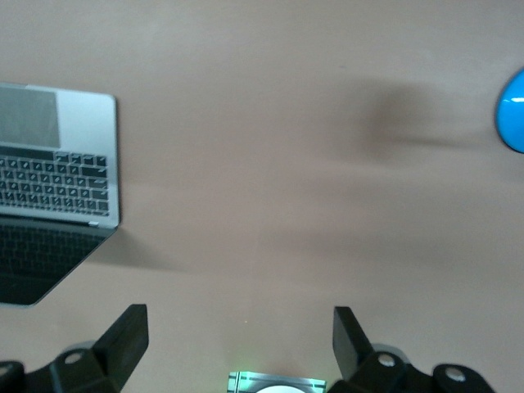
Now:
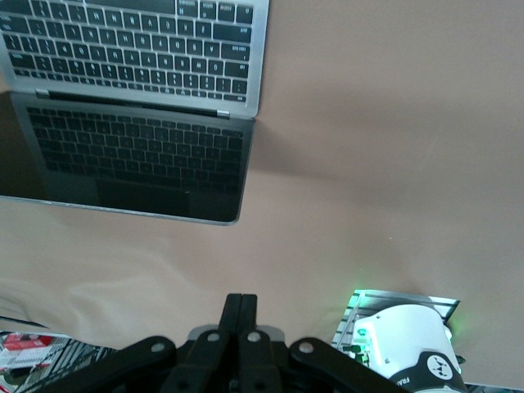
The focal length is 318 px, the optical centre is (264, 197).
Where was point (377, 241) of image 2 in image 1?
[236, 325]
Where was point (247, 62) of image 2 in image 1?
[107, 190]
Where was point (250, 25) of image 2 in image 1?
[105, 167]
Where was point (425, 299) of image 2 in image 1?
[296, 380]
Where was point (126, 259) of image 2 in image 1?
[22, 346]
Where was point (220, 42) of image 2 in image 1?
[86, 177]
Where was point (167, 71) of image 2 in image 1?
[50, 196]
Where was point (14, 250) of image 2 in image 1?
out of view
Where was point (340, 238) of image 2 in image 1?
[204, 323]
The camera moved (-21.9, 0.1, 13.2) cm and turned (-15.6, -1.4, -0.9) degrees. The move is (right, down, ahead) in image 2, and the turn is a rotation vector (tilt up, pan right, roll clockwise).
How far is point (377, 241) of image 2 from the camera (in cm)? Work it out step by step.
Same point in image 1: (236, 325)
Lens distortion: small
Corrected for the turn = (236, 325) rotated by (15.6, 1.4, 0.9) degrees = (244, 232)
Disparity in x = 244 - 377 = -133 px
Pixels from centre = 244 - 264 = -20 px
Depth = (focal length · move right - pixels from centre · move ahead) / disparity = (318 · (-21.9) - (-20) · 13.2) / (-133) = (-6964.2 - (-264)) / (-133) = -6700.2 / (-133) = 50.4 cm
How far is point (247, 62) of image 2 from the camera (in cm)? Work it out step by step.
Same point in image 1: (107, 190)
Lens distortion: small
Corrected for the turn = (107, 190) rotated by (15.6, 1.4, 0.9) degrees = (111, 99)
Disparity in x = 111 - 247 = -136 px
Pixels from centre = 111 - 264 = -153 px
Depth = (focal length · move right - pixels from centre · move ahead) / disparity = (318 · (-21.9) - (-153) · 13.2) / (-136) = (-6964.2 - (-2019.6)) / (-136) = -4944.6 / (-136) = 36.4 cm
